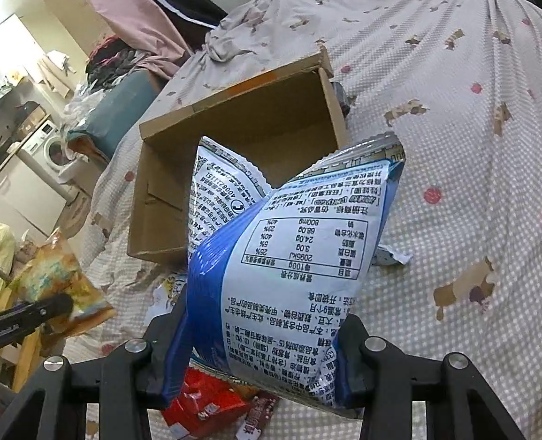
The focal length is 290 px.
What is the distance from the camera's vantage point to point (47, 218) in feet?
6.94

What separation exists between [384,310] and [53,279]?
31.0cm

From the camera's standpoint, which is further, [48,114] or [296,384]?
[48,114]

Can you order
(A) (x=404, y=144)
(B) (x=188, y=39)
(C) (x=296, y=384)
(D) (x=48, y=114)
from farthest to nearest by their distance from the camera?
1. (D) (x=48, y=114)
2. (B) (x=188, y=39)
3. (A) (x=404, y=144)
4. (C) (x=296, y=384)

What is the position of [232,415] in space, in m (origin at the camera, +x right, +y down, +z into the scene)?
(-0.032, 0.177, 0.216)

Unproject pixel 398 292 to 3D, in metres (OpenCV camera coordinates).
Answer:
(0.121, 0.068, 0.248)

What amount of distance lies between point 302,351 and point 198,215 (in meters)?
0.06

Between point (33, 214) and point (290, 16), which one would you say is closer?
point (290, 16)

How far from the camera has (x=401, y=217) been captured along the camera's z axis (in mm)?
299

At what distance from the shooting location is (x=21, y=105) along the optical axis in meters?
2.02

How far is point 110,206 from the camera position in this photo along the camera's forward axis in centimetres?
57.2

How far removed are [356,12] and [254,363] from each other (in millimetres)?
1145

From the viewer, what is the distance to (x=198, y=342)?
0.09 m

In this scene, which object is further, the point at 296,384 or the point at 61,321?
the point at 61,321

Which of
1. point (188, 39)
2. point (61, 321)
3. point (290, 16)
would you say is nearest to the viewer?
point (61, 321)

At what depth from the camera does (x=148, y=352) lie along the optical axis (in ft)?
0.23

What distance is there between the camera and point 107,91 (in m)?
0.84

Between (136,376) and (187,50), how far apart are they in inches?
52.50

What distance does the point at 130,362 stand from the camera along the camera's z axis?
65mm

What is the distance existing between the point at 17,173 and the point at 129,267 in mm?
2528

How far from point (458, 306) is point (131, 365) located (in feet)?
0.84

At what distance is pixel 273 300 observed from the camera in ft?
0.26

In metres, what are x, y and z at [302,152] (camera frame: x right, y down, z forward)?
(0.044, -0.093, 0.388)
